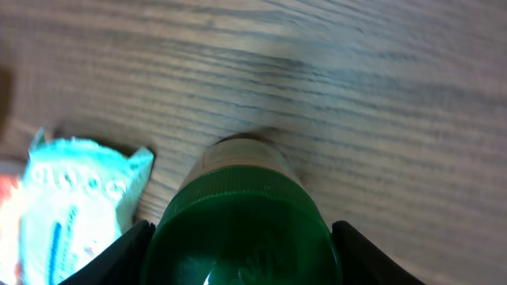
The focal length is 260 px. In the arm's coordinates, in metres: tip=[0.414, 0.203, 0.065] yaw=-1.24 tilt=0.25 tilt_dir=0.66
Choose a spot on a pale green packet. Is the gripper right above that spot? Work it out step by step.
Pale green packet: at (83, 181)
Spot straight below the gripper: (250, 235)
Offset right in the picture ≈ -0.106 m
Offset up in the picture ≈ -0.002 m
Picture right, in the arm's axes = (cos(yaw), sin(yaw)) = (cos(-1.24), sin(-1.24)) = (0.325, -0.946)
Picture up, in the arm's axes = (-sin(yaw), cos(yaw)) = (0.946, 0.325)
Move = offset right × picture right + offset up × picture up = -0.106 × (0.325, -0.946) + (-0.002) × (0.946, 0.325) = (-0.036, 0.100) m
Goal = tip + move = (0.414, 0.203) + (-0.036, 0.100) = (0.378, 0.303) m
Distance to move = √((-0.036)² + 0.100²) = 0.106 m
Lined up (within 0.02 m)? 0.106 ≥ 0.02, so no
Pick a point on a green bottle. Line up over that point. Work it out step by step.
Green bottle: at (242, 234)
Spot straight below the gripper: (250, 235)
Offset right in the picture ≈ -0.002 m
Offset up in the picture ≈ 0.008 m
Picture right, in the arm's axes = (cos(yaw), sin(yaw)) = (cos(-1.24), sin(-1.24)) = (0.325, -0.946)
Picture up, in the arm's axes = (-sin(yaw), cos(yaw)) = (0.946, 0.325)
Move = offset right × picture right + offset up × picture up = -0.002 × (0.325, -0.946) + 0.008 × (0.946, 0.325) = (0.007, 0.004) m
Goal = tip + move = (0.414, 0.203) + (0.007, 0.004) = (0.421, 0.207) m
Distance to move = √(0.007² + 0.004²) = 0.008 m
Lined up before moving (within 0.02 m)? 0.008 < 0.02, so yes
